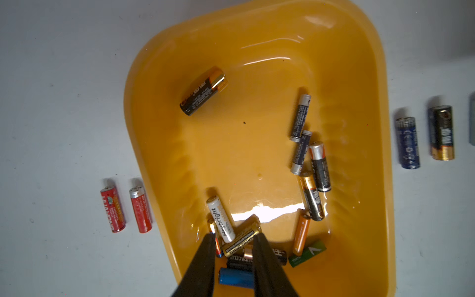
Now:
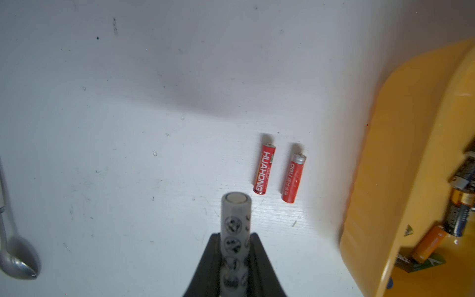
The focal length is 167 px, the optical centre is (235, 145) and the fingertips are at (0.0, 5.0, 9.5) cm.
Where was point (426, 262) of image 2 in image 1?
[305, 253]
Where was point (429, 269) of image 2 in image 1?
[311, 260]
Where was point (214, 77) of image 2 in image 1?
[46, 147]
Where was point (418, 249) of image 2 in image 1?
[294, 242]
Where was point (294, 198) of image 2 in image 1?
[144, 228]
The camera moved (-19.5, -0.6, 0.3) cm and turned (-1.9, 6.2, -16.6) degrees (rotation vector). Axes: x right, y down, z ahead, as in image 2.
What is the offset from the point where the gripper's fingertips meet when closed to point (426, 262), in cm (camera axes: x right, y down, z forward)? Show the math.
Match in image 1: (305, 253)
Lens distortion: small
Corrected for the turn = (305, 253) rotated by (1.9, -6.2, 16.6) degrees = (253, 255)
Shift in x = 253 - 426 = -173 px
Pixels from centre = 253 - 235 = 18 px
Depth = (focal length * move right - pixels from centre * move ahead) / shift = (167 * (-19.5) - 18 * 0.3) / (-173) = (-3256.5 - 5.4) / (-173) = -3261.9 / (-173) = 18.9 cm
Right of the camera ≈ 21.8 cm
Down from the camera ≈ 12.4 cm
Offset = (right, down, depth) - fingertips = (21.8, 12.4, 18.9) - (0.0, 5.0, 9.5) = (21.8, 7.4, 9.4) cm
Between the fingers? no
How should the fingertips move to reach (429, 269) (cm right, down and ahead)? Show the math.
Match in image 1: (311, 260)
Lens distortion: small
Corrected for the turn = (311, 260) rotated by (1.9, -6.2, 16.6) degrees = (256, 262)
Shift in x = 256 - 429 = -173 px
Pixels from centre = 256 - 235 = 21 px
Depth = (focal length * move right - pixels from centre * move ahead) / shift = (167 * (-19.5) - 21 * 0.3) / (-173) = (-3256.5 - 6.3) / (-173) = -3262.8 / (-173) = 18.9 cm
Right of the camera ≈ 22.1 cm
Down from the camera ≈ 13.3 cm
Offset = (right, down, depth) - fingertips = (22.1, 13.3, 18.9) - (0.0, 5.0, 9.5) = (22.1, 8.3, 9.4) cm
Between the fingers? no
